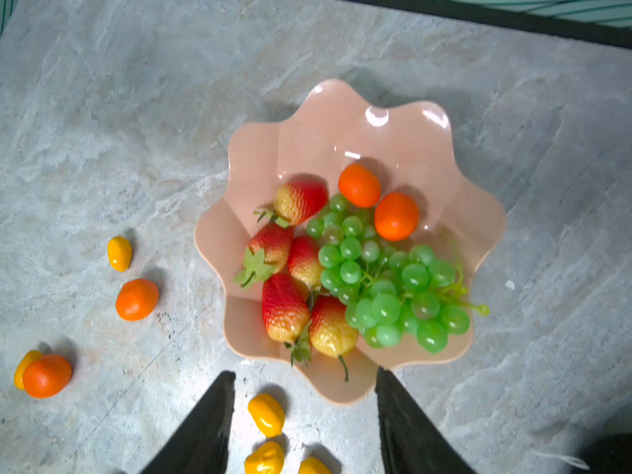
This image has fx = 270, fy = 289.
**gripper to the fruit bowl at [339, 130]: go left or go right?**
Right.

**How far should you strafe to line up with the strawberry at [268, 249]? No need to be exact. Spell it out.**
Left three centimetres.

**fingertips to the tangerine at [397, 213] under 9 centimetres?**
No.

